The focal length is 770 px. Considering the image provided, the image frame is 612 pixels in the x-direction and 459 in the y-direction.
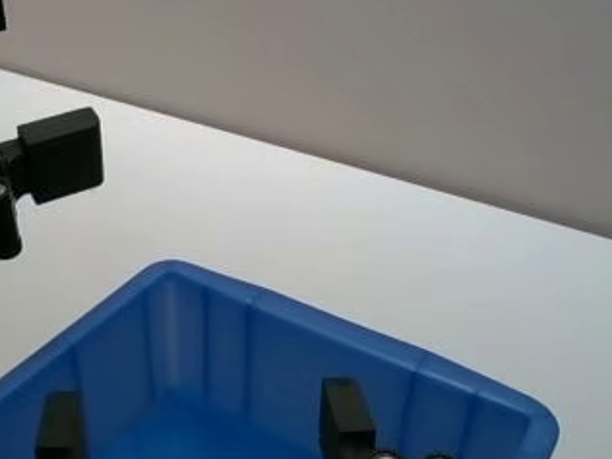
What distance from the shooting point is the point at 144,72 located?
2.115ft

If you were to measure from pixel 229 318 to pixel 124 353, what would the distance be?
0.048 meters

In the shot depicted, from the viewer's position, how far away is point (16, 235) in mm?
160

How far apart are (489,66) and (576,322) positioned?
17.1 centimetres

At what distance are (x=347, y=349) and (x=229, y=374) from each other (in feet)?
0.220

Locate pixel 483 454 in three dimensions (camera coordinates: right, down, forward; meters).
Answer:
(0.065, 0.084, 0.298)

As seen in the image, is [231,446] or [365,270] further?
[365,270]

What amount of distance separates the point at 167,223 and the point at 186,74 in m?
0.172

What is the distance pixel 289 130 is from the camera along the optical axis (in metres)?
0.606

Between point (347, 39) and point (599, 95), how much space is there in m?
0.165

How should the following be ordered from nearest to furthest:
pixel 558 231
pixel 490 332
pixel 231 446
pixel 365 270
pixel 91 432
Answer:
1. pixel 91 432
2. pixel 231 446
3. pixel 490 332
4. pixel 365 270
5. pixel 558 231

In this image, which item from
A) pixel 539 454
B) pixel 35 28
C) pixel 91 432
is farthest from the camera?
pixel 35 28

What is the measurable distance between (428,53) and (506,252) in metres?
0.141

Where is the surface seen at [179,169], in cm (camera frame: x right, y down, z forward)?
(-9.6, -4.5, 56.6)

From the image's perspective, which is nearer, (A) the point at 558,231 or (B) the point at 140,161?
(A) the point at 558,231

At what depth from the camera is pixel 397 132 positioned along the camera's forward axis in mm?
565

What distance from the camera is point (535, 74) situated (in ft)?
1.645

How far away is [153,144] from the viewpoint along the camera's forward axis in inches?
23.47

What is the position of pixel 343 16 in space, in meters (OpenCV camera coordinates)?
(0.025, -0.149, 0.539)

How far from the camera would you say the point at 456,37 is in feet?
1.681

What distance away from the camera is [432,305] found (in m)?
0.454

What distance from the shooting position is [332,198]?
0.541 meters

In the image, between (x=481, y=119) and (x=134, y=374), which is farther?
(x=481, y=119)
